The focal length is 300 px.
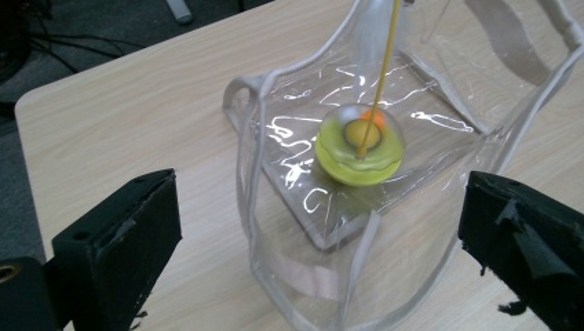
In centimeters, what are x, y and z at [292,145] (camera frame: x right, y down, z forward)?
(0.2, -2.2, 34.4)

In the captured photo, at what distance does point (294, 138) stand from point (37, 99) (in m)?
0.33

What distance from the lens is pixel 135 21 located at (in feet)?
4.33

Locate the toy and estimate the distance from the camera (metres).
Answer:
(358, 148), 0.276 metres

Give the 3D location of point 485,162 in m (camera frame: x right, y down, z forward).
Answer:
(0.222, -0.003, 0.338)

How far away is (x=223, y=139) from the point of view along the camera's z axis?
34.8cm

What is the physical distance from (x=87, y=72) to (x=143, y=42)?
1032mm

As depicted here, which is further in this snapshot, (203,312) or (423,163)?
(423,163)

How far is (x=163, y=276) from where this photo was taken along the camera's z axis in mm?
283

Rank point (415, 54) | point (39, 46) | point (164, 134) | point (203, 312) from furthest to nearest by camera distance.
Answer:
point (39, 46)
point (415, 54)
point (164, 134)
point (203, 312)

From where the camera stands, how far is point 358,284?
283 millimetres

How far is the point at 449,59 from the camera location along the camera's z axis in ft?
1.32

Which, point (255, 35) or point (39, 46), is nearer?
point (255, 35)

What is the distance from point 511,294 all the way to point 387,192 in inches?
5.80

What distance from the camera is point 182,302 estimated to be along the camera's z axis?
10.80 inches

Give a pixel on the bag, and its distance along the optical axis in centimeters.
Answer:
(441,83), 37.3 centimeters

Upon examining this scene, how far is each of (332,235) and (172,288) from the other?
16.0 centimetres

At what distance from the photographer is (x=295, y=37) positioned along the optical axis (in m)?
0.42

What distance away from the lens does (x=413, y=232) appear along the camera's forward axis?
305 millimetres
